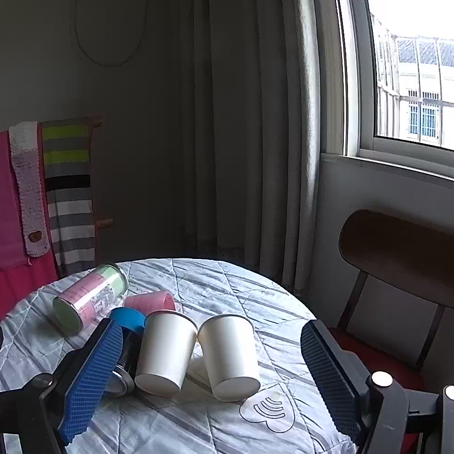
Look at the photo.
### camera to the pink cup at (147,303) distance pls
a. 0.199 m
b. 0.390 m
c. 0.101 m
b. 0.390 m

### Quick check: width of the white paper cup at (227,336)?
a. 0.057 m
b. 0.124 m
a. 0.057 m

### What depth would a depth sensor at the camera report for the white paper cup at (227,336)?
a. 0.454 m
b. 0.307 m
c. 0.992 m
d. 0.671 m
b. 0.307 m

